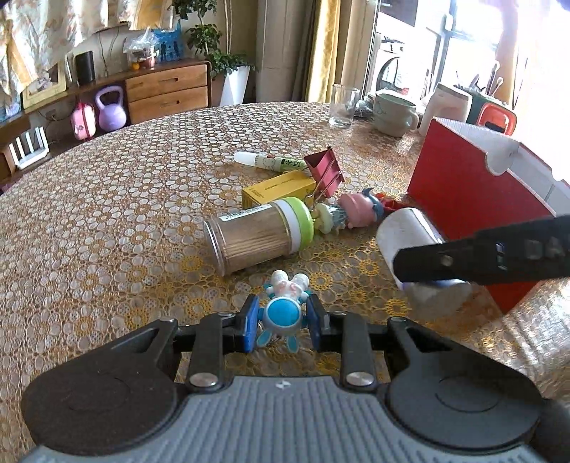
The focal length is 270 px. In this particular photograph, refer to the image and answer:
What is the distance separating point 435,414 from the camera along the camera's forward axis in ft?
0.138

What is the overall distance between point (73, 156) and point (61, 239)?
9.59 inches

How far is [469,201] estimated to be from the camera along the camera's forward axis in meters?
0.225

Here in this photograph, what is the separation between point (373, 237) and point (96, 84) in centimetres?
160.8

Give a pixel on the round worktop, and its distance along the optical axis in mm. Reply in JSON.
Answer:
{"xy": [107, 214], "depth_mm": 250}

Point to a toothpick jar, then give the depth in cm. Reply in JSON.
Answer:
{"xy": [257, 235], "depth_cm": 19.2}

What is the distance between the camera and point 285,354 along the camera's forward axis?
0.163 m

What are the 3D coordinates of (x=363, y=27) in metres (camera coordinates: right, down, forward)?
(0.525, -1.339, 1.259)

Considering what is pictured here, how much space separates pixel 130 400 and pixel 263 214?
163 mm

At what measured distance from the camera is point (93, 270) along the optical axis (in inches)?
7.67

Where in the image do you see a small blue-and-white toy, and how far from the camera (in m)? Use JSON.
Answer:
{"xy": [283, 313], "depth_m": 0.132}

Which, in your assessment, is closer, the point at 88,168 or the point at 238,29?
the point at 88,168

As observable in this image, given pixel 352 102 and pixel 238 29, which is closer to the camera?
pixel 352 102

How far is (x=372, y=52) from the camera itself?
1.418 m

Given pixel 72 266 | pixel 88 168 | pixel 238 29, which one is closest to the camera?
pixel 72 266

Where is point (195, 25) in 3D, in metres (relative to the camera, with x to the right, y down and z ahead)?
(-0.551, -1.352, 1.235)

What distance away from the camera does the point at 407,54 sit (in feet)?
5.414

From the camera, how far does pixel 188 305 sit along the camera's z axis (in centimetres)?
18.4

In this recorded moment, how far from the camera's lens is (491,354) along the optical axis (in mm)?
157

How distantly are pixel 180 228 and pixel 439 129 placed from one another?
0.296 m
